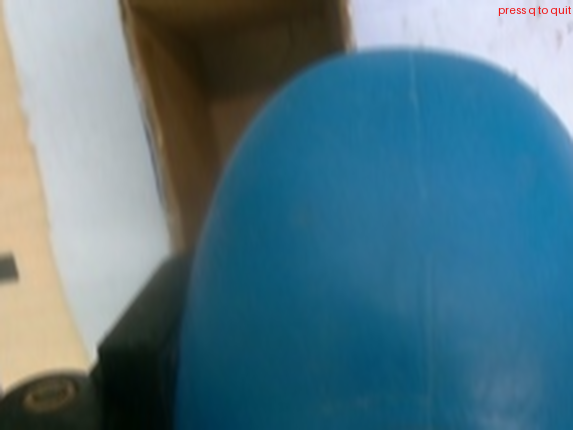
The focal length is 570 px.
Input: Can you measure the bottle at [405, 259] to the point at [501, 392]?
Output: 1.8 cm
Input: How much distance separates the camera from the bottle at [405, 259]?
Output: 6.7 cm
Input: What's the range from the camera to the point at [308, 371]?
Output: 6.4 cm
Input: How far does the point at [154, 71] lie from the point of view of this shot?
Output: 28.8 cm
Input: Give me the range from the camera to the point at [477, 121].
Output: 7.8 cm
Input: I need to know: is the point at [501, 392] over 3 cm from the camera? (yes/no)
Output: yes
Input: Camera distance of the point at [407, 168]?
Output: 7.3 cm
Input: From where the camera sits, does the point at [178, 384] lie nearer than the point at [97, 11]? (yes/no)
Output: yes
